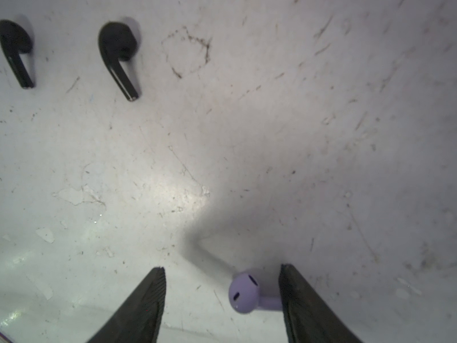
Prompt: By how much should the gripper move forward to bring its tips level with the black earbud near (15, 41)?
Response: Estimated 6.6 cm.

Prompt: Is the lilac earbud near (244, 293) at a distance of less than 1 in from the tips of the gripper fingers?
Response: Yes.

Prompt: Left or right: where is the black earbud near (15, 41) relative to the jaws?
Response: Looks like left.

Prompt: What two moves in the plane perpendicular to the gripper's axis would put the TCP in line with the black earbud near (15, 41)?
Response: Go 11.4 cm to the left and 9.8 cm up.

